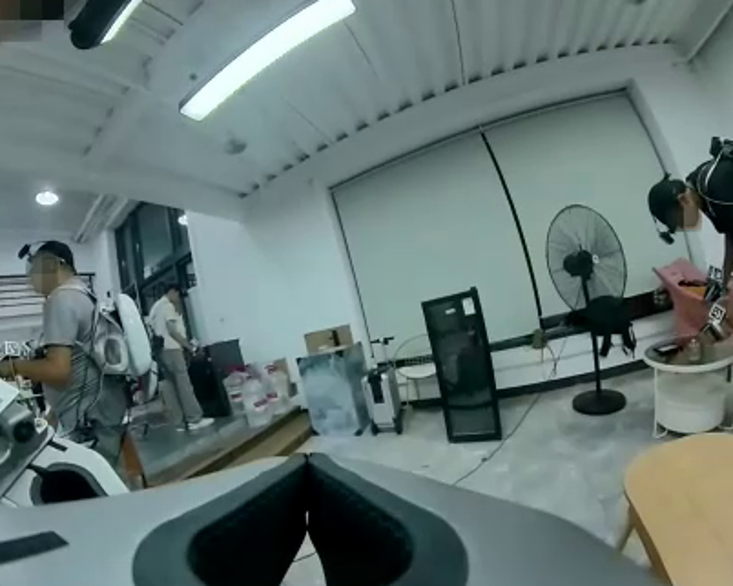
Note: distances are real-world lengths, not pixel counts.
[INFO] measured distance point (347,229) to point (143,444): 3.30 m
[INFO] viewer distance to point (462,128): 2.73 m
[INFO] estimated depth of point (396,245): 3.07 m
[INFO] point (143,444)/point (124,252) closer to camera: point (143,444)
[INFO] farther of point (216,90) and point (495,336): point (495,336)
